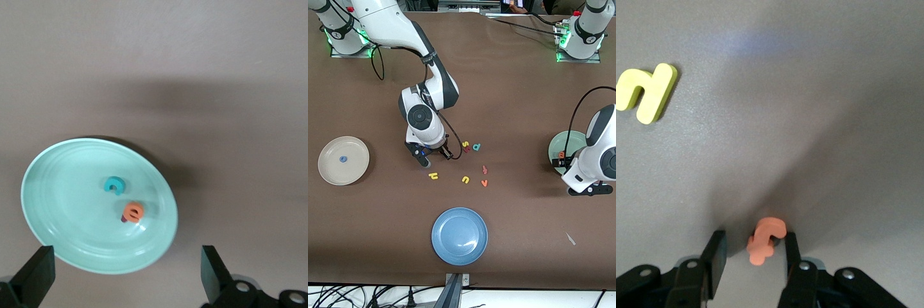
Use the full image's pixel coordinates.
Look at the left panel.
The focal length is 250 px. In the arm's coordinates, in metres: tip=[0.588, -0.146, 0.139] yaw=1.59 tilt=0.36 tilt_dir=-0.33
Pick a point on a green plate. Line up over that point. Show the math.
Green plate: at (66, 193)
Spot straight below the gripper: (148, 166)
Gap right in the picture ~ -0.110 m
Gap up in the picture ~ -0.050 m
Picture right, in the arm's axes = (cos(yaw), sin(yaw)) = (cos(1.59), sin(1.59)) = (-0.019, 1.000)
Picture up, in the arm's axes = (-sin(yaw), cos(yaw)) = (-1.000, -0.019)
Move = gap right * picture right + gap up * picture up = -0.110 * (-0.019, 1.000) + (-0.050) * (-1.000, -0.019) = (0.052, -0.109) m
Goal = tip + move = (0.588, -0.146) + (0.052, -0.109) = (0.640, -0.255) m
Distance to move = sqrt(0.052**2 + (-0.109)**2) = 0.121 m
Lined up before the move (within 0.02 m)? 0.121 >= 0.02, so no
